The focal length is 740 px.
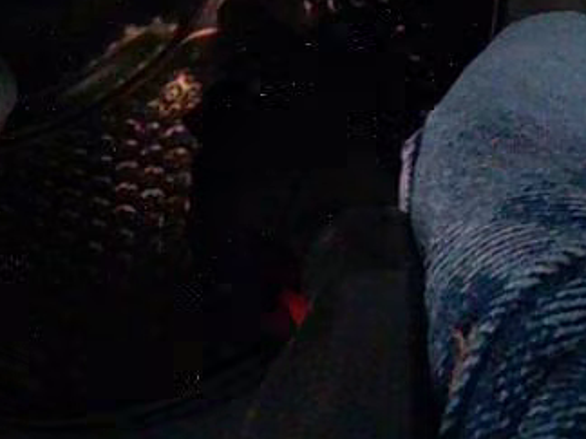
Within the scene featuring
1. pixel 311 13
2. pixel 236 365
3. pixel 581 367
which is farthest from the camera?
pixel 311 13

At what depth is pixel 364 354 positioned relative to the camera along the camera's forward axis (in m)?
0.06

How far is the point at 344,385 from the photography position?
61 millimetres

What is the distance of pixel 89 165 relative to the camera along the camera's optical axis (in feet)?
2.21

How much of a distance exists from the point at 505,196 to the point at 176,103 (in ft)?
2.07

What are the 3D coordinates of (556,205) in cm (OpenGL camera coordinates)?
(2.4, 0.1, -6.5)

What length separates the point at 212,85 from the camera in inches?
25.82

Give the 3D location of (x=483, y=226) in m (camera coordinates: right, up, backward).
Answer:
(0.018, -0.001, -0.066)

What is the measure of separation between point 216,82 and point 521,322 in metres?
0.61

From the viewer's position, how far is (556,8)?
1.031 feet

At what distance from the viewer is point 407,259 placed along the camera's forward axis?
0.245 feet

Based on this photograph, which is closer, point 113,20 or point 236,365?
point 236,365

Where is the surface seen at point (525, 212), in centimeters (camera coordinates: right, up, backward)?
(2.1, 0.1, -6.5)

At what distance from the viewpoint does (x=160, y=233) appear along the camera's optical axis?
2.013 ft

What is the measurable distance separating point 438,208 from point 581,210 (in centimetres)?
1.7

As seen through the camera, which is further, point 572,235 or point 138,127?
point 138,127

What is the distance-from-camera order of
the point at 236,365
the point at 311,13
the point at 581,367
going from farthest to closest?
the point at 311,13 → the point at 236,365 → the point at 581,367

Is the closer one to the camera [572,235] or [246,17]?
[572,235]

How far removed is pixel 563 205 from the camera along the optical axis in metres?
0.07

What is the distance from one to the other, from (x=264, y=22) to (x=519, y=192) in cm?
60.6

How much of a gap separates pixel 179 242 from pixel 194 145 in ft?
0.33

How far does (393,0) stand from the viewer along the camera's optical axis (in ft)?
1.85
